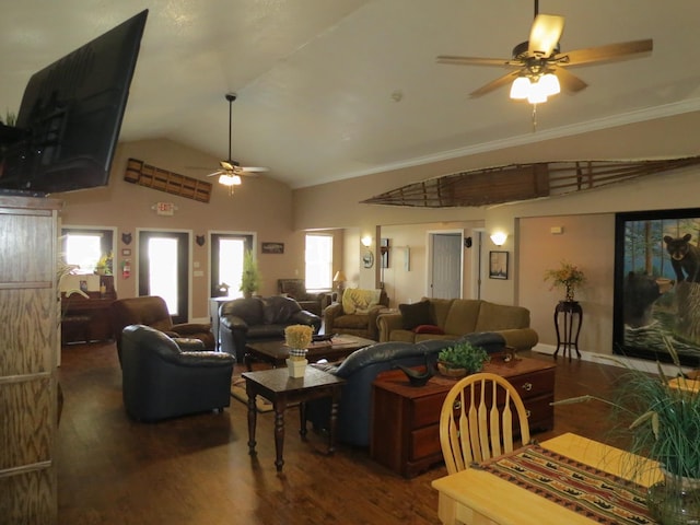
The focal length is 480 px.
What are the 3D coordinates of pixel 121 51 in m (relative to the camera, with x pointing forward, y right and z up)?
(1.81, -0.87, 0.80)

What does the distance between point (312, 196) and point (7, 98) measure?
691cm

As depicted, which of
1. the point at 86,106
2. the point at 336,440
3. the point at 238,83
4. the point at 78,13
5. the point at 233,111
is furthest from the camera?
the point at 233,111

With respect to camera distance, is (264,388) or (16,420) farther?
(264,388)

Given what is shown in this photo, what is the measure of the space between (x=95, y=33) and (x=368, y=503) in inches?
141

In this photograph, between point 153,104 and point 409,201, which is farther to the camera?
point 409,201

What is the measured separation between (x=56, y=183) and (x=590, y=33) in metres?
4.42

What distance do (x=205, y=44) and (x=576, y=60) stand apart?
321 centimetres

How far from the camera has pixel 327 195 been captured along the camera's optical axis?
10250 mm

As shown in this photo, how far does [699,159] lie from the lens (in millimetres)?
4867

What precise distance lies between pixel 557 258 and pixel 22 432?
729cm

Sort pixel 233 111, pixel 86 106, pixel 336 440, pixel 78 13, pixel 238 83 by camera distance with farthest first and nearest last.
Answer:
pixel 233 111
pixel 238 83
pixel 336 440
pixel 78 13
pixel 86 106

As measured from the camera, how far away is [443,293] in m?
10.5

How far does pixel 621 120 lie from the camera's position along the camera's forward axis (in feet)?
18.1

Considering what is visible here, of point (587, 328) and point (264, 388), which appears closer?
point (264, 388)

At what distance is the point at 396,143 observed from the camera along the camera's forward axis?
7582 mm

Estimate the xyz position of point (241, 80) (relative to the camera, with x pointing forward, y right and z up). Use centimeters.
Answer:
(608, -139, 233)

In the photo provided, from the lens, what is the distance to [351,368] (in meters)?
3.58

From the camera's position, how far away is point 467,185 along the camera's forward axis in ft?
23.5

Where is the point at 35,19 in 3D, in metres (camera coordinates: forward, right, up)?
(2.89, -1.91, 1.48)

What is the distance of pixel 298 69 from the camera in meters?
5.86

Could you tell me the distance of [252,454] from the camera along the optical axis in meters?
3.62

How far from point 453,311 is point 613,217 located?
2650 millimetres
